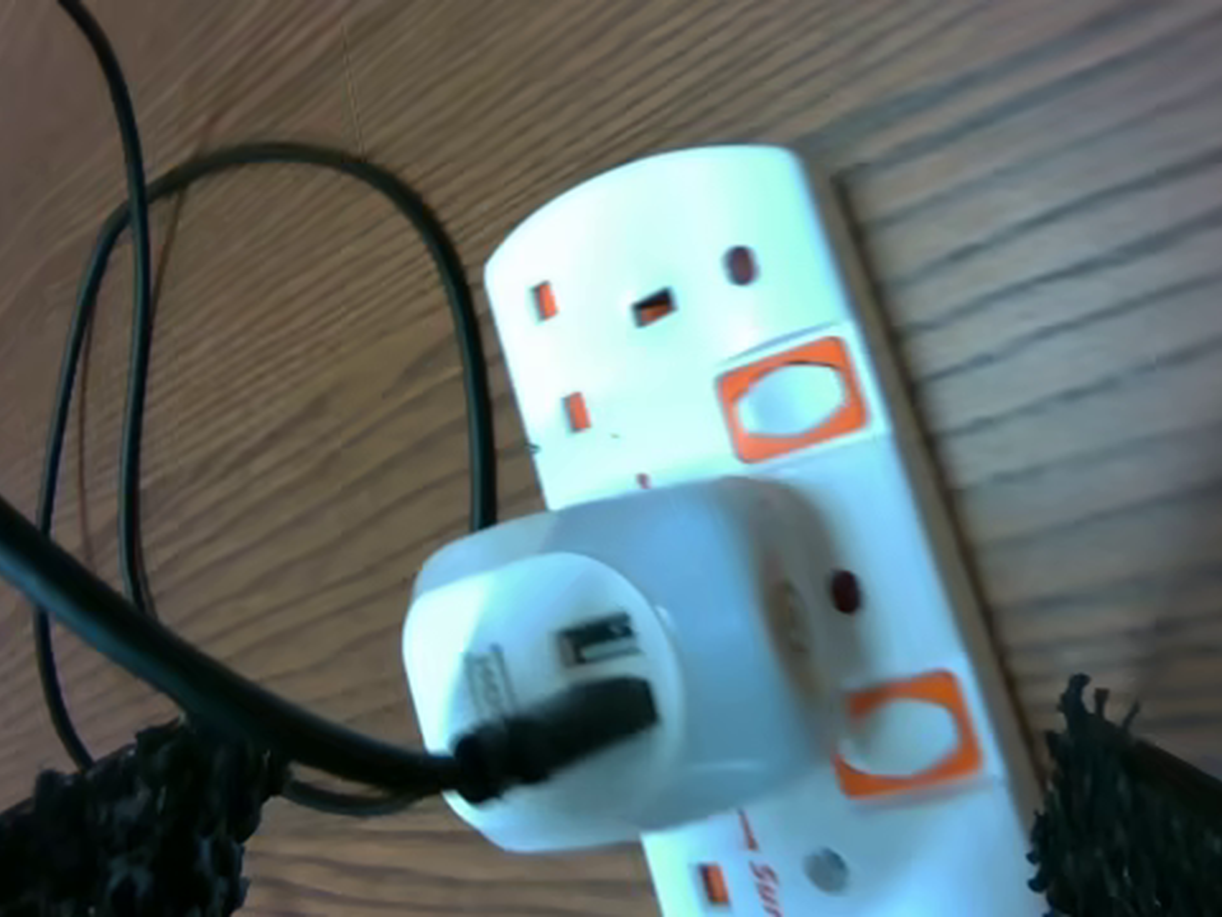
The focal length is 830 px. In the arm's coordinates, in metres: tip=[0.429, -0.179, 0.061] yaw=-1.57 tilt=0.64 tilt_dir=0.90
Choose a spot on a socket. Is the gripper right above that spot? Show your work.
Socket: at (719, 332)
Spot straight below the gripper: (697, 730)
Gap right in the image ≈ -0.014 m (as if seen from straight overhead; perspective puts the point's pixel right of the landing spot)
Gap up in the image ≈ 0.053 m
Image right, in the arm's axes = (cos(yaw), sin(yaw)) = (cos(-1.57), sin(-1.57)) = (0.001, -1.000)
Image up, in the arm's axes = (-sin(yaw), cos(yaw)) = (1.000, 0.001)
Move = gap right * image right + gap up * image up = -0.014 * (0.001, -1.000) + 0.053 * (1.000, 0.001) = (0.053, 0.014) m
Target = tip + move = (0.429, -0.179) + (0.053, 0.014) = (0.482, -0.165) m
Distance to move = sqrt(0.053^2 + 0.014^2) = 0.055 m
Lined up (within 0.02 m)? 0.055 >= 0.02, so no
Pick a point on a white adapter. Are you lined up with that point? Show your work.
White adapter: at (614, 666)
Spot straight below the gripper: (697, 730)
Gap right in the image ≈ -0.013 m
Gap up in the image ≈ 0.006 m
Image right, in the arm's axes = (cos(yaw), sin(yaw)) = (cos(-1.57), sin(-1.57)) = (0.001, -1.000)
Image up, in the arm's axes = (-sin(yaw), cos(yaw)) = (1.000, 0.001)
Move = gap right * image right + gap up * image up = -0.013 * (0.001, -1.000) + 0.006 * (1.000, 0.001) = (0.006, 0.013) m
Target = tip + move = (0.429, -0.179) + (0.006, 0.013) = (0.435, -0.166) m
Distance to move = sqrt(0.006^2 + 0.013^2) = 0.014 m
Lined up (within 0.02 m)? 0.014 < 0.02, so yes
